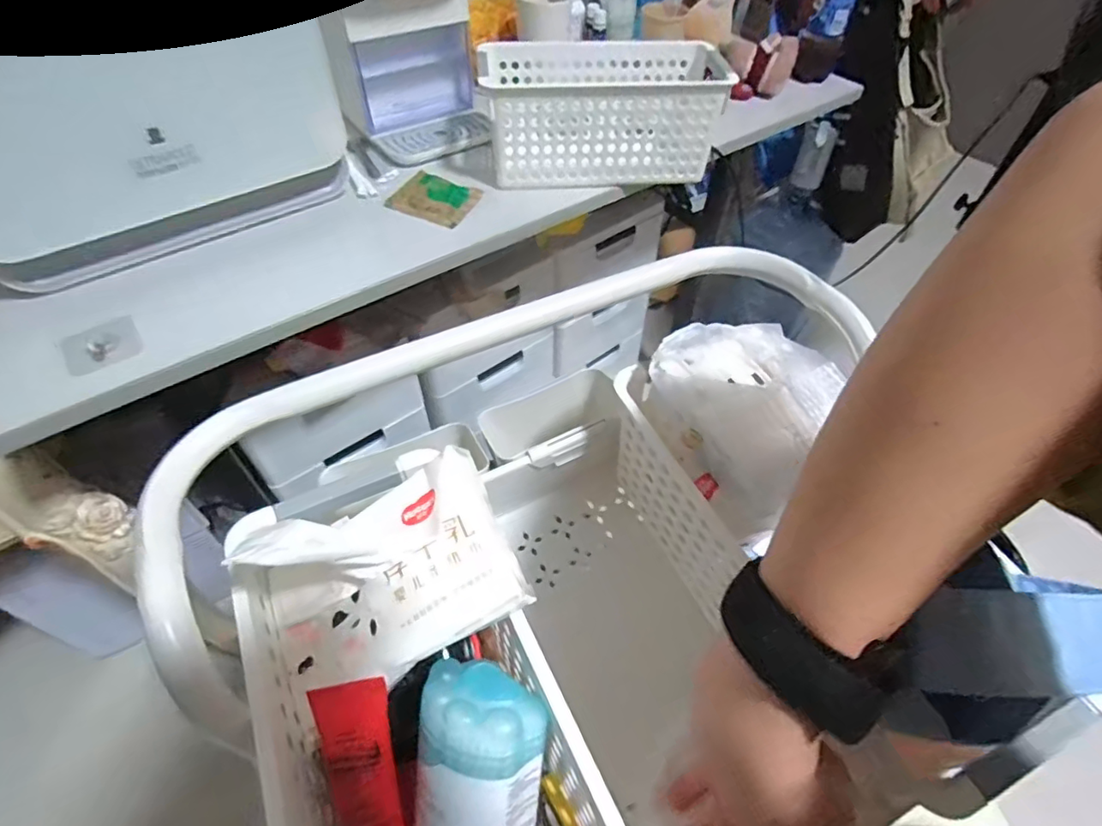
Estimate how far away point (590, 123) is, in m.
0.60
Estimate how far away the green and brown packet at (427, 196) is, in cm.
64.2
